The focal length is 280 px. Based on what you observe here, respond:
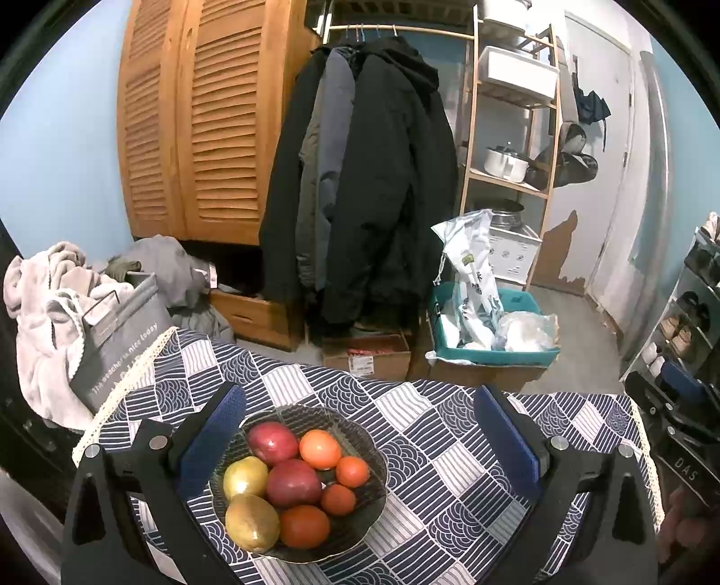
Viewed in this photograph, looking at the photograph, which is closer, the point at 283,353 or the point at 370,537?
the point at 370,537

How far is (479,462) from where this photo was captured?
359 millimetres

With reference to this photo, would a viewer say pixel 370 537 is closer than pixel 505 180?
Yes

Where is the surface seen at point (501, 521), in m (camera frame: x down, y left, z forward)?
(0.324, -0.212, 0.272)

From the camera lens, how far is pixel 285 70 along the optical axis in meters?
0.48

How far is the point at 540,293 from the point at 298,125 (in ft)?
5.61

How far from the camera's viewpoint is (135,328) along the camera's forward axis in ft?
1.49

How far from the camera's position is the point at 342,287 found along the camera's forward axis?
2.137ft

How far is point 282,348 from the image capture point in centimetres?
101.2

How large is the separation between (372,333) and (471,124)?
2.473 ft

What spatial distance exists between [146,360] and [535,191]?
1121mm

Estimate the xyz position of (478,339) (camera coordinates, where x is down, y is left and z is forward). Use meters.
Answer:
(0.091, -0.303, 0.648)

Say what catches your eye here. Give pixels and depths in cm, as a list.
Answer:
- cardboard box (367,358): 82.4 cm
- blue-and-white tablecloth (432,495): 30.6 cm
- teal crate (491,356): 59.2 cm
- dark patterned bowl (360,432): 36.3 cm

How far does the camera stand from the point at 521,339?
63.1cm

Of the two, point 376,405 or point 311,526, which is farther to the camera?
point 376,405

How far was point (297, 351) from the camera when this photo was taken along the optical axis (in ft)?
3.34

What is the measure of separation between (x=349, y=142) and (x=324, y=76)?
21.1 centimetres

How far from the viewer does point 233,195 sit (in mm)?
705
